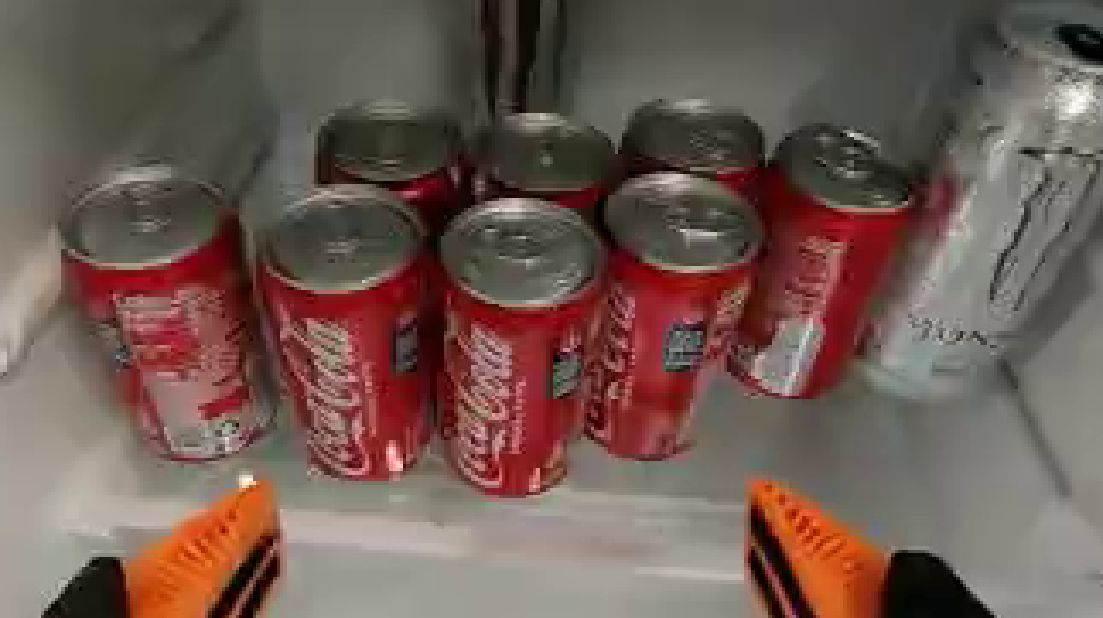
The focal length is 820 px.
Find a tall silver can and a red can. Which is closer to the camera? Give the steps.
Tall silver can: at (1060, 110), depth ≈ 26.3 cm
Red can: at (838, 199), depth ≈ 29.5 cm
Depths: 26.3 < 29.5
Answer: tall silver can
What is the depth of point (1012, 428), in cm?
35.5
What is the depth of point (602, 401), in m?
0.316
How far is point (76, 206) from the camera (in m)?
0.268
